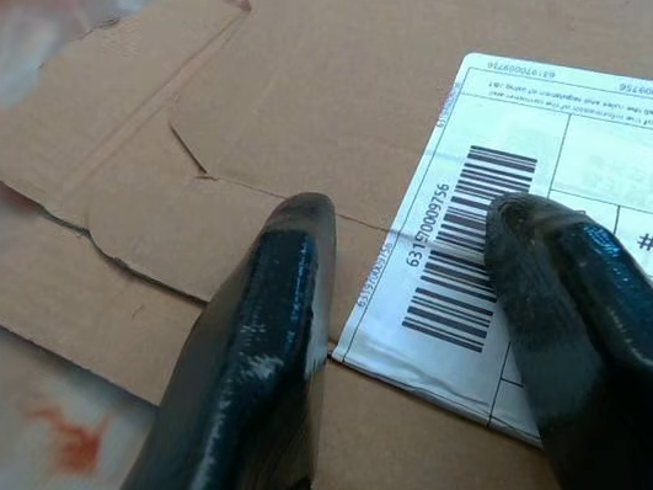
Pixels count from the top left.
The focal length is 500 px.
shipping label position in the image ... (590, 160)
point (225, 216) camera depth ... 12.3 cm.
